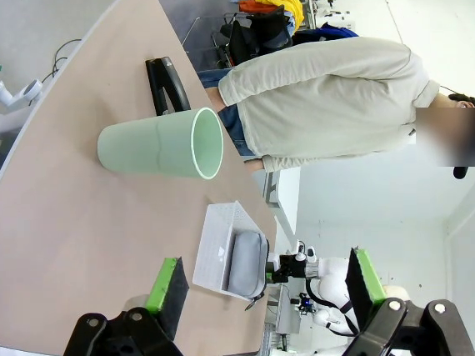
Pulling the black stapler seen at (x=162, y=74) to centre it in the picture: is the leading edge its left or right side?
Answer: right
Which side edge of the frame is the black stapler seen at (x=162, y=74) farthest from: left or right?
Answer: right
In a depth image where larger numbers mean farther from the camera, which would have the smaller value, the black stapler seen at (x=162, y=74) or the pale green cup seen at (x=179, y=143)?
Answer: the pale green cup
